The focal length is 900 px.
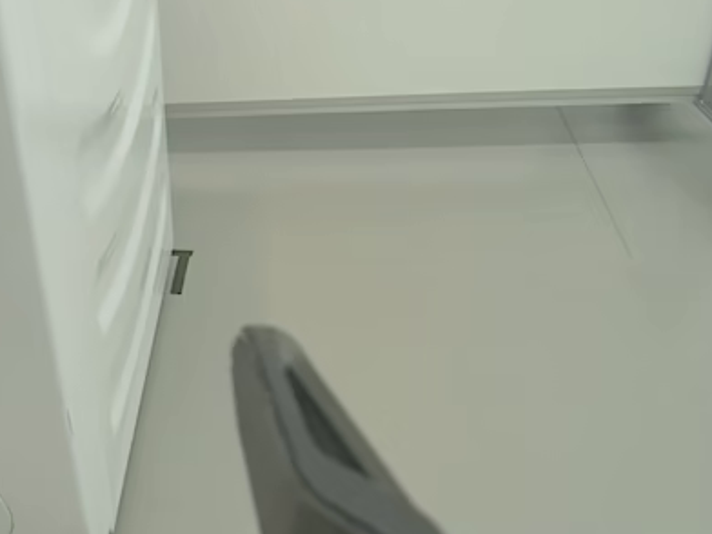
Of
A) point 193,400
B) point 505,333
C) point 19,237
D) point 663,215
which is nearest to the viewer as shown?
point 19,237

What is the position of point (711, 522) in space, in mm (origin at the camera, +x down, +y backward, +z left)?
(179, -743, -238)

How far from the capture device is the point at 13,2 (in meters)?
0.379

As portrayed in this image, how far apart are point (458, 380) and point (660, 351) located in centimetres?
17.5

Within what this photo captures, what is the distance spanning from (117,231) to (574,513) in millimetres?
389

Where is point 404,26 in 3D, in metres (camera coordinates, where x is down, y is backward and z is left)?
(-0.271, -1.078, -0.050)

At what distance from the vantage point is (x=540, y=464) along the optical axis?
0.776 m

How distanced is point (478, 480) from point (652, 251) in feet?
1.220

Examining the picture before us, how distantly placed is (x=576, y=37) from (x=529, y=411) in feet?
1.581

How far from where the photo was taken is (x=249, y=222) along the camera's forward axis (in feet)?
3.414

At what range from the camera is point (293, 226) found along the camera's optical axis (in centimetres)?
103.9

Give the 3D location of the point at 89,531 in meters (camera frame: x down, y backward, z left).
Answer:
(0.175, -0.576, 0.169)

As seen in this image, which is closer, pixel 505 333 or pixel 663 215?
pixel 505 333

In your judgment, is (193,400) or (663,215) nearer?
(193,400)

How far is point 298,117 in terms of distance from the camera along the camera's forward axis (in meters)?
1.244

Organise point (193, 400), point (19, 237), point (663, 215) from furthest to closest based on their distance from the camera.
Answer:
point (663, 215)
point (193, 400)
point (19, 237)

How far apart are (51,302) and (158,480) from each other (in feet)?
0.976

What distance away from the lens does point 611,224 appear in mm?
1065

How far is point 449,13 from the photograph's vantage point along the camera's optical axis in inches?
42.36

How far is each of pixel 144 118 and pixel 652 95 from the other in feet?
2.167

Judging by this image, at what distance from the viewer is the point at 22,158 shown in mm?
412

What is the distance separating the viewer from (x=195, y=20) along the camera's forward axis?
3.394 feet

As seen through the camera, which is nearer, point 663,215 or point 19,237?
point 19,237
